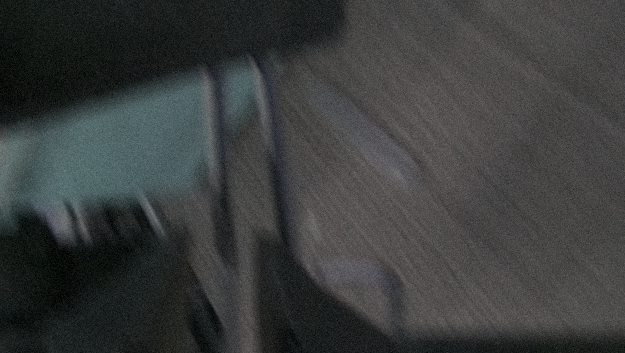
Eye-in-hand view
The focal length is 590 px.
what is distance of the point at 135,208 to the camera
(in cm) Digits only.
43.4
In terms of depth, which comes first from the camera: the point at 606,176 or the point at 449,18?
point at 606,176
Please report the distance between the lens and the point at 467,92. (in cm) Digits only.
25.0
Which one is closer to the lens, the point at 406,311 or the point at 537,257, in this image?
point at 537,257
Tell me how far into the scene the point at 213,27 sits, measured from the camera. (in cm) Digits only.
10.4
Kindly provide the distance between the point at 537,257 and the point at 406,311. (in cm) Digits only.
6.5
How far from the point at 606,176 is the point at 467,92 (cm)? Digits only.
6.2
